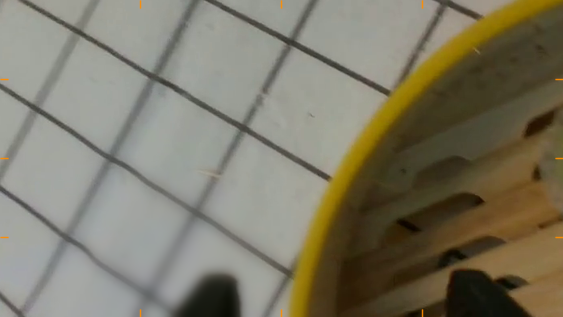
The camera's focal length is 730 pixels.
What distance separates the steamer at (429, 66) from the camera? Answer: 20.5cm
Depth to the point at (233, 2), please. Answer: 30.4cm
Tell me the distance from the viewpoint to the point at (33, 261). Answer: 33.3cm
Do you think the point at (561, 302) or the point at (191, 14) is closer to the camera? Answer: the point at (561, 302)
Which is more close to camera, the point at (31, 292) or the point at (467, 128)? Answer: the point at (467, 128)
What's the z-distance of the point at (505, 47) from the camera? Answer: 21.7cm
